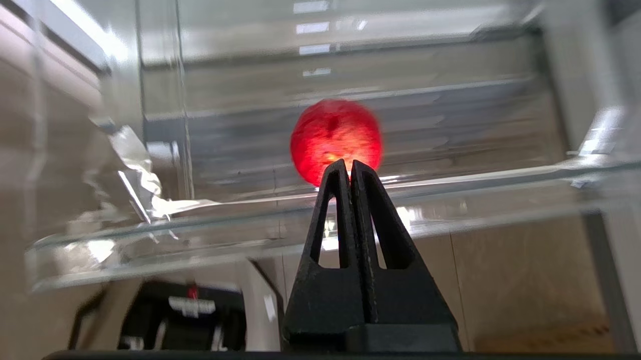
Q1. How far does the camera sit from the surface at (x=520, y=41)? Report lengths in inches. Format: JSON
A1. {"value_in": 15.0}

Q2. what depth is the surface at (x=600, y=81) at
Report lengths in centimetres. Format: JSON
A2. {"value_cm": 32.7}

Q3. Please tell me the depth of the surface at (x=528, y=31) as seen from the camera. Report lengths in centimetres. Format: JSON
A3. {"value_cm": 37.9}

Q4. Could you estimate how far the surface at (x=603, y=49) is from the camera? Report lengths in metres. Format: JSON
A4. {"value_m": 0.318}

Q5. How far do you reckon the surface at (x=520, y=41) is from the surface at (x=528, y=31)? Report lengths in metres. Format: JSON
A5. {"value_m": 0.014}

